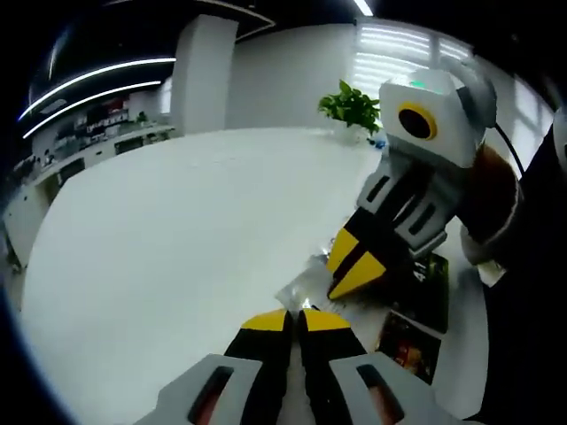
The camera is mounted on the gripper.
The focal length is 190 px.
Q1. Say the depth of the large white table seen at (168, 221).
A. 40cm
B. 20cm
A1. B.

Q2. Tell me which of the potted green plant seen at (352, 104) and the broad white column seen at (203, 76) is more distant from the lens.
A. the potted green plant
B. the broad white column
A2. B.

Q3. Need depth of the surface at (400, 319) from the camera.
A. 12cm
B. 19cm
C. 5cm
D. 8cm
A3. A.

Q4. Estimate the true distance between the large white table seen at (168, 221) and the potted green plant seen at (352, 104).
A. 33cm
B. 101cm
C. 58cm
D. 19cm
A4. B.

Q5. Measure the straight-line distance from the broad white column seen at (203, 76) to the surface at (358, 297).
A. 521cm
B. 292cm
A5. B.

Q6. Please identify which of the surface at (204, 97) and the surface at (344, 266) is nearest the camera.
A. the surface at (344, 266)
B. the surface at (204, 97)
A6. A.

